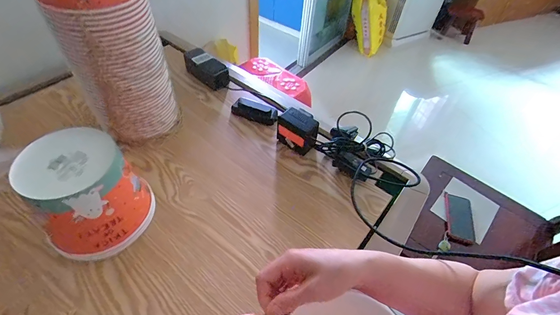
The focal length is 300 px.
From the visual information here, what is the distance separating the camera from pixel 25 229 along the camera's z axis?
498mm

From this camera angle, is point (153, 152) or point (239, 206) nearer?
point (239, 206)

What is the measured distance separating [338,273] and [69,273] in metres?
0.41

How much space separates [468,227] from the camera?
3.118 ft

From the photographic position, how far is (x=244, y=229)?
52.6cm

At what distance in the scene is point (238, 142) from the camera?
0.66m

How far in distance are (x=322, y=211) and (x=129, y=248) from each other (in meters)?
0.34

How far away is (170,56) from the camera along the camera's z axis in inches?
32.94

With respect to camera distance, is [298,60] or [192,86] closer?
[192,86]

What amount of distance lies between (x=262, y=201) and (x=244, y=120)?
0.23 metres

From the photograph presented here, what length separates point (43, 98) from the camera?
0.72 metres

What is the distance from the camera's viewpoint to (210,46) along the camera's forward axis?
1.30m

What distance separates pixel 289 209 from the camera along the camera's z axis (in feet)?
1.83

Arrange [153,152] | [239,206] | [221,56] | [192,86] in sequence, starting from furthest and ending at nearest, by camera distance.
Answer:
[221,56], [192,86], [153,152], [239,206]

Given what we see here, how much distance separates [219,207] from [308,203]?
0.17 meters

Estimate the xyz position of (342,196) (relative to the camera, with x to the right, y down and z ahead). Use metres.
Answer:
(0.120, 0.075, 0.581)

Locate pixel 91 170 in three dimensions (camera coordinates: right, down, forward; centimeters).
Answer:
(-26.7, 1.9, 42.6)

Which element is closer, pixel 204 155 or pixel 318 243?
pixel 318 243

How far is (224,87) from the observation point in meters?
0.78

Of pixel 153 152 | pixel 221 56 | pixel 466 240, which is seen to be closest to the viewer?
pixel 153 152

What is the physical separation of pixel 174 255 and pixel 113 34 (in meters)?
0.36

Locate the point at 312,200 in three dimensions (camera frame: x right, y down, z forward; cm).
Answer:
(6.1, 8.2, 57.4)

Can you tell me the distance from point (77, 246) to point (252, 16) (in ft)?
4.25
